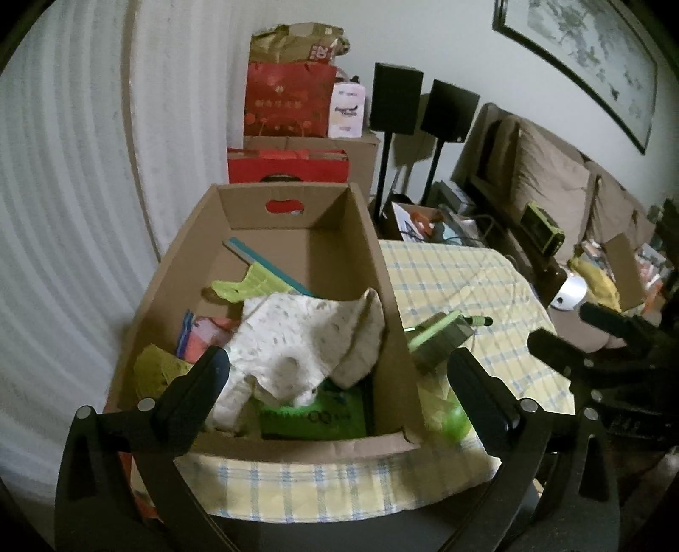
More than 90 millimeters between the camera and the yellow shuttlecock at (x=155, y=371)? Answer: Yes
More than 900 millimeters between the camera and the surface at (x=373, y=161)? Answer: No
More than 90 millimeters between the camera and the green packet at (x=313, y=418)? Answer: Yes
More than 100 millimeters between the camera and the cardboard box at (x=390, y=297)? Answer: Yes
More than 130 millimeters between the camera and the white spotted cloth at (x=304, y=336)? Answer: Yes
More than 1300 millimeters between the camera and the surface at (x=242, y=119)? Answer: No
